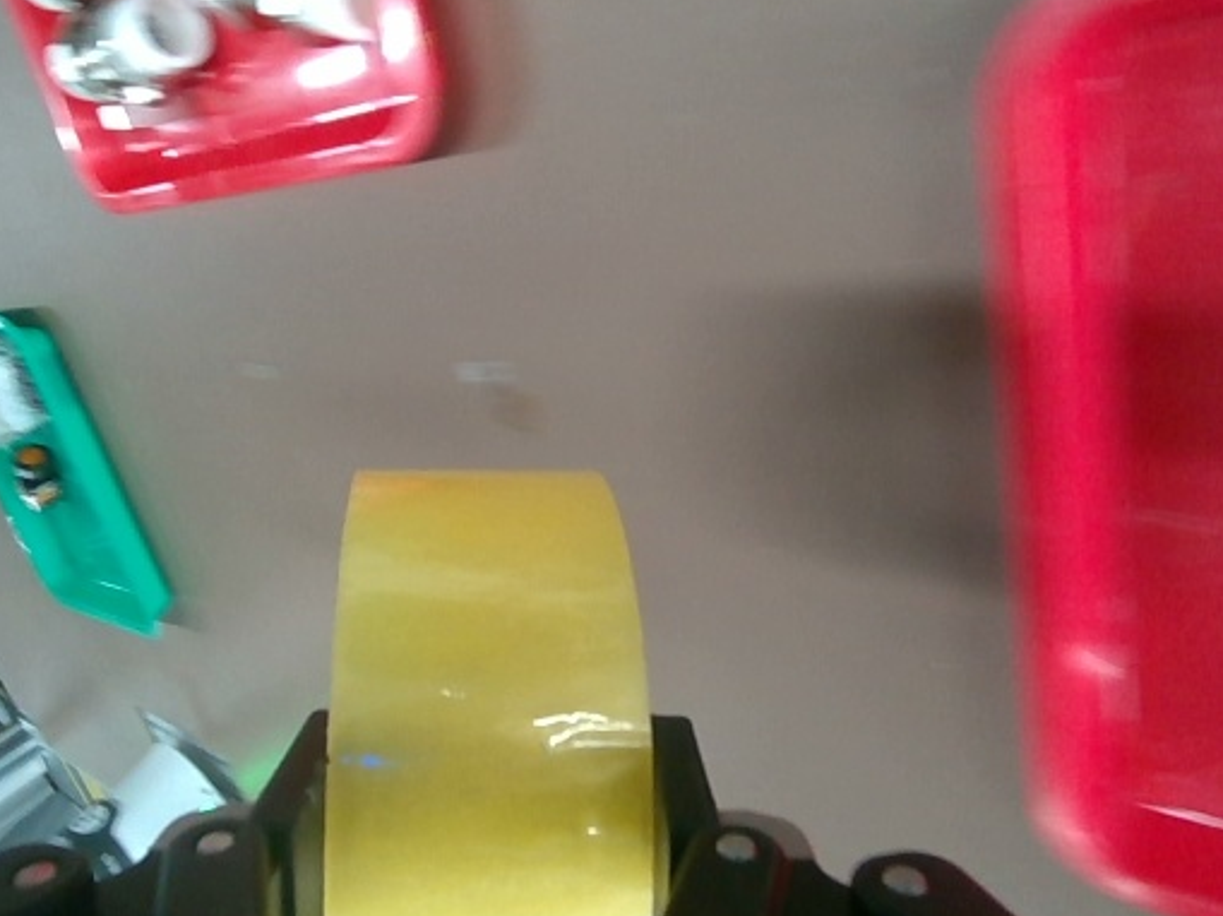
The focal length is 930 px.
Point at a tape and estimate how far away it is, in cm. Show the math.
Location: (491, 729)
Opposite edges: (330, 736), (649, 736)
Size in the image = 649 - 330 = 319 px
Physical size ~ 4.9 cm
Distance = focal length * physical size / size in the image = 930 * 4.9 / 319 = 14.3 cm
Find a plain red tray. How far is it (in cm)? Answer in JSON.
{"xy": [1164, 80], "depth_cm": 25.7}
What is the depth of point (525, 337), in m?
0.457
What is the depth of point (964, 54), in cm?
28.5
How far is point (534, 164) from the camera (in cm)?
40.7
